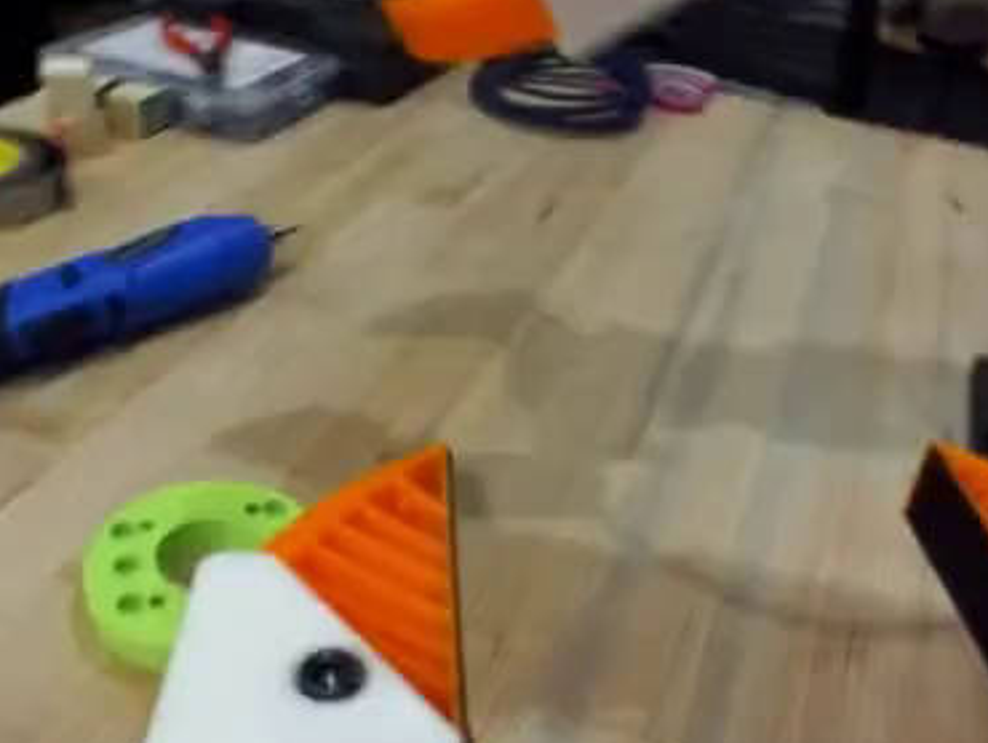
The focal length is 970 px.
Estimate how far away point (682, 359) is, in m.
0.537
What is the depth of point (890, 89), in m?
1.541
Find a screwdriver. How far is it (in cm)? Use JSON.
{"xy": [73, 306], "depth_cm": 46.5}
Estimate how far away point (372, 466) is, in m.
0.440
